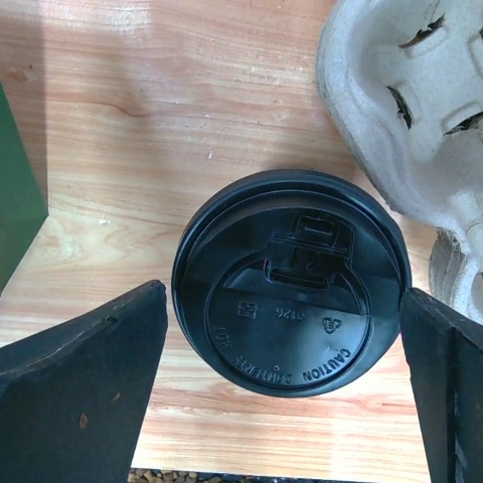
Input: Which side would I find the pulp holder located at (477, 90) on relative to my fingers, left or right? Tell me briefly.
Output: right
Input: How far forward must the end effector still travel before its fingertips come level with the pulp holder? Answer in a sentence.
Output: The pulp holder is 97 millimeters ahead.
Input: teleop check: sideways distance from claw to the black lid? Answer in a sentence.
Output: My estimate is 3 millimeters to the right.
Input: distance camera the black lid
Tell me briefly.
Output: 141 millimeters or so.
